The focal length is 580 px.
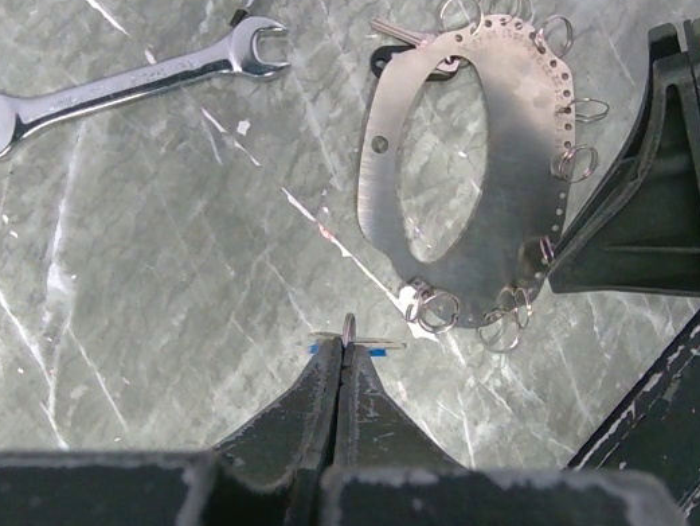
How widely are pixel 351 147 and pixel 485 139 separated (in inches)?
2.97

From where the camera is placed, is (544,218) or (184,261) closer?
(184,261)

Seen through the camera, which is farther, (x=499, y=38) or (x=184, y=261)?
(x=499, y=38)

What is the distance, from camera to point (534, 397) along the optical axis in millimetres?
314

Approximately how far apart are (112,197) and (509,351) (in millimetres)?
224

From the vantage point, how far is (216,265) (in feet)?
0.99

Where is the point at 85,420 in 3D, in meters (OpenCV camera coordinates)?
(-0.131, 0.078, 0.289)

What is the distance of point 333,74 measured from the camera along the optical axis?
1.038 feet

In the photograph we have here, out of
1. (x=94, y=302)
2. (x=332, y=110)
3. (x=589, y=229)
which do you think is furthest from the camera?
(x=332, y=110)

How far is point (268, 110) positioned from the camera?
0.31m

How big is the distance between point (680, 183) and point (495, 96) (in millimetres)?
127

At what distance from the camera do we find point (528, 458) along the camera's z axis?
0.31 m

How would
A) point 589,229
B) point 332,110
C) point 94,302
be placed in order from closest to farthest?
point 589,229, point 94,302, point 332,110

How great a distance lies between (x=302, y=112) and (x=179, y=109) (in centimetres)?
6.4

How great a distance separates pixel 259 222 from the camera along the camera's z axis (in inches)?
12.04

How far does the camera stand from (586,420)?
0.32m

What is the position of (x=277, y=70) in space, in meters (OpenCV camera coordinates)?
(-0.038, -0.101, 0.311)

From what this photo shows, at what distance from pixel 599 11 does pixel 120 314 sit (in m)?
0.32

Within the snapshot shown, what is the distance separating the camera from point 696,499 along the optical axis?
314mm

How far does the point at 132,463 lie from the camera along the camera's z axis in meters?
0.03

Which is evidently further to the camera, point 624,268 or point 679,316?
point 679,316

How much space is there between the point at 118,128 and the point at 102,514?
301mm

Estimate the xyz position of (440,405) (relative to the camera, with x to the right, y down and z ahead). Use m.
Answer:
(0.049, 0.077, 0.308)
